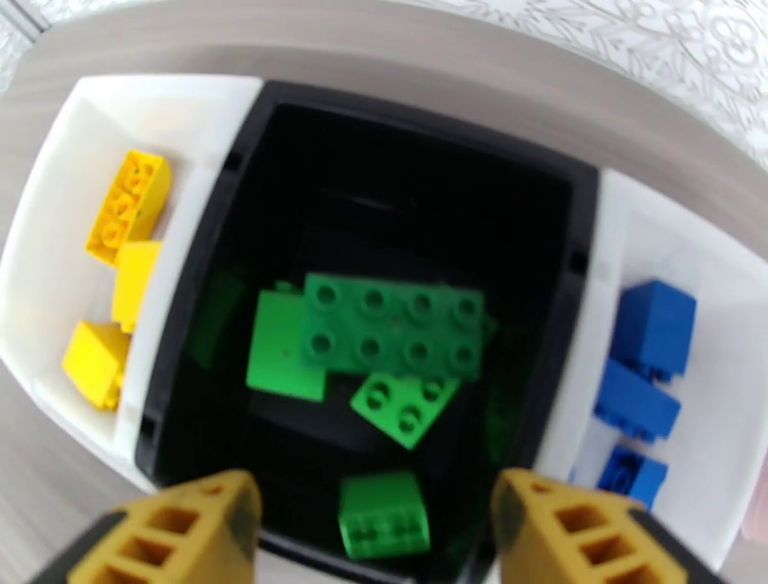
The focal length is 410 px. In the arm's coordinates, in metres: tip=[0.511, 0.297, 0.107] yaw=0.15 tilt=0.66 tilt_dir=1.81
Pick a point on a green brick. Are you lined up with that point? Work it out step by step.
Green brick: pixel (382, 514)
Where the gripper would land if it went straight down: (398, 444)
Offset right in the picture: about -0.005 m
Offset up in the picture: about -0.021 m
Picture right, in the arm's axes = (cos(yaw), sin(yaw)) = (cos(0.15), sin(0.15)) = (0.989, 0.149)
Picture up, in the arm's axes = (-sin(yaw), cos(yaw)) = (-0.149, 0.989)
Move = offset right * picture right + offset up * picture up = -0.005 * (0.989, 0.149) + (-0.021) * (-0.149, 0.989) = (-0.002, -0.022) m
Target = tip + move = (0.511, 0.297) + (-0.002, -0.022) = (0.509, 0.275) m
Length of the move = sqrt((-0.002)^2 + (-0.022)^2) = 0.022 m
Lined up (within 0.02 m)? 0.022 >= 0.02, so no
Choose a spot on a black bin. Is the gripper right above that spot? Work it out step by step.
Black bin: pixel (413, 116)
Where the gripper would land if it went straight down: (398, 444)
Offset right in the picture: about 0.008 m
Offset up in the picture: about 0.108 m
Picture right, in the arm's axes = (cos(yaw), sin(yaw)) = (cos(0.15), sin(0.15)) = (0.989, 0.149)
Picture up, in the arm's axes = (-sin(yaw), cos(yaw)) = (-0.149, 0.989)
Move = offset right * picture right + offset up * picture up = 0.008 * (0.989, 0.149) + 0.108 * (-0.149, 0.989) = (-0.008, 0.108) m
Target = tip + move = (0.511, 0.297) + (-0.008, 0.108) = (0.503, 0.405) m
Length of the move = sqrt((-0.008)^2 + 0.108^2) = 0.108 m
Lined up (within 0.02 m)? 0.108 >= 0.02, so no
